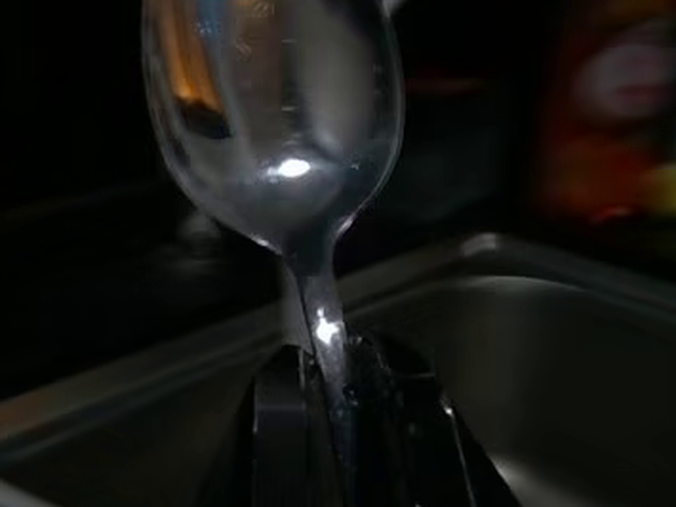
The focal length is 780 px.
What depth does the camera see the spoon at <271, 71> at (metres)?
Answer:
Roughly 0.132 metres
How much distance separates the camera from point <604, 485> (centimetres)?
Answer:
Roughly 57.1 centimetres
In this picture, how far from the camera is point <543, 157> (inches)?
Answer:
Roughly 24.5 inches
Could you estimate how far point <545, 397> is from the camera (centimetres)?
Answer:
Roughly 58.8 centimetres
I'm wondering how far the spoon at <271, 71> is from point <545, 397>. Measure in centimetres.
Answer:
Roughly 50.4 centimetres
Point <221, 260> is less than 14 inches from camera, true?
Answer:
No
